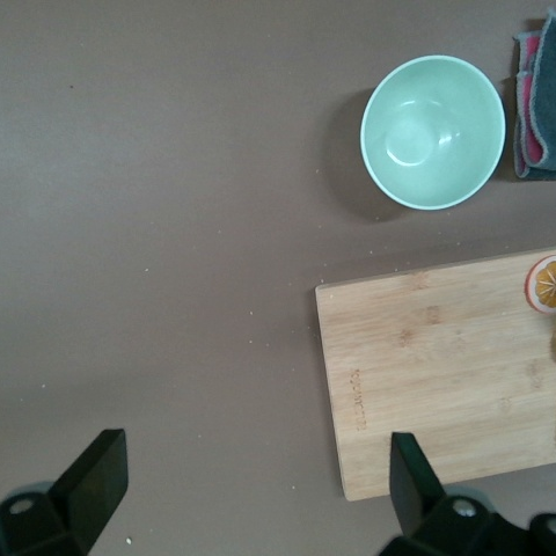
In reality, the green bowl at pixel <434, 118> is 0.115 meters wide.
